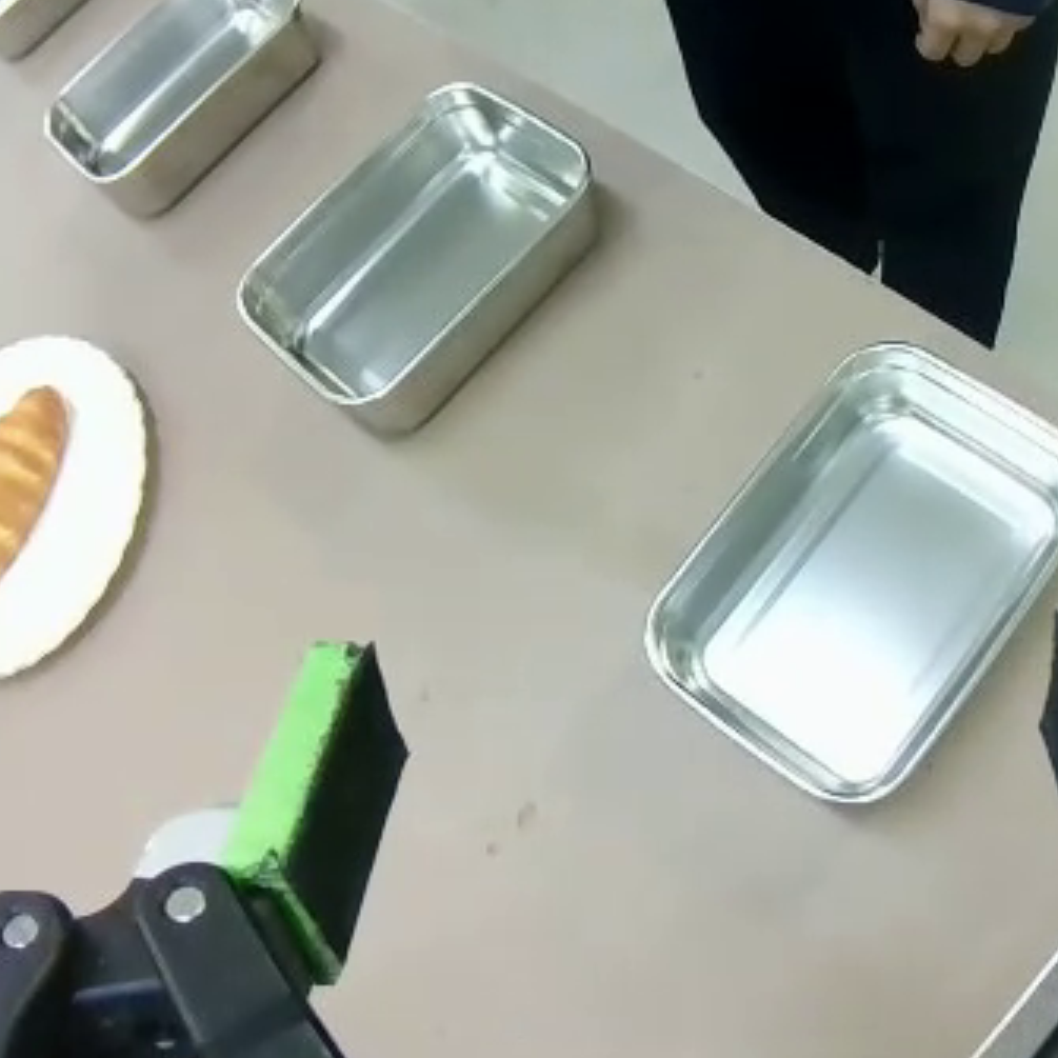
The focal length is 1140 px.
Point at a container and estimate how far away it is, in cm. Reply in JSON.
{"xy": [860, 582], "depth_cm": 50.3}
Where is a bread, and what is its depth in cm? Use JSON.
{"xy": [4, 472], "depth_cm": 58.7}
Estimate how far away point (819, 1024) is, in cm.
41.9
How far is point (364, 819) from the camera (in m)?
0.121
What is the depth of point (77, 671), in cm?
55.3
